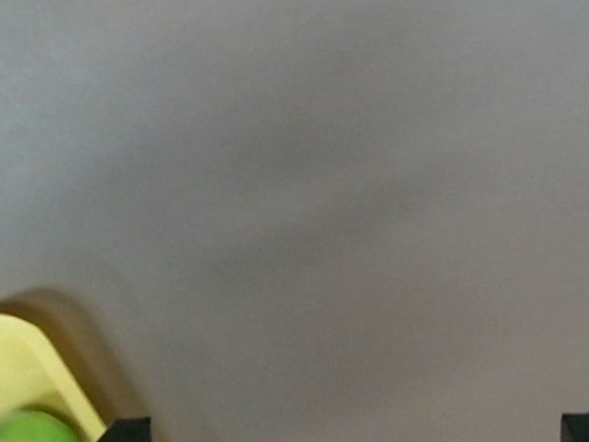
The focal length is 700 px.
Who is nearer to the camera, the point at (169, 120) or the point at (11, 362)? the point at (169, 120)
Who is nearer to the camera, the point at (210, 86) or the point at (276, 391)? the point at (210, 86)
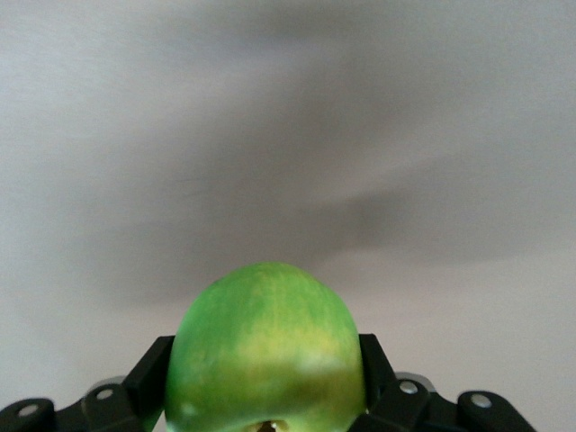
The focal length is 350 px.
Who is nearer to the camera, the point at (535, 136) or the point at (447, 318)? the point at (535, 136)
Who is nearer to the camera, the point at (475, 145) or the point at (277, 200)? the point at (475, 145)
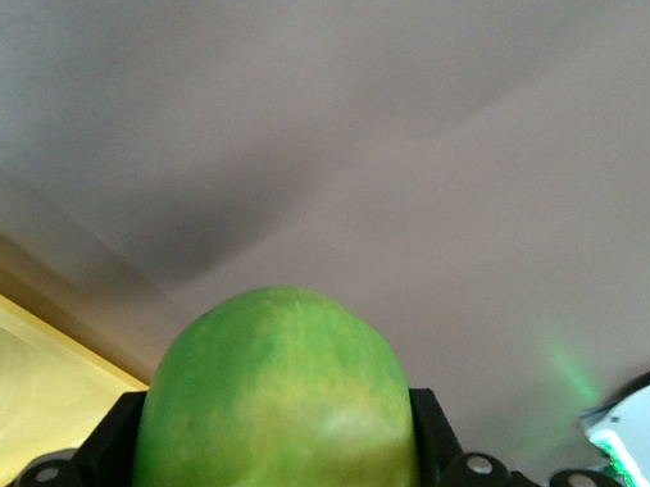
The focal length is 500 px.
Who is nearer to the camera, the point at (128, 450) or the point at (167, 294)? the point at (128, 450)
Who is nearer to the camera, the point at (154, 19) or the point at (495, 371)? the point at (154, 19)
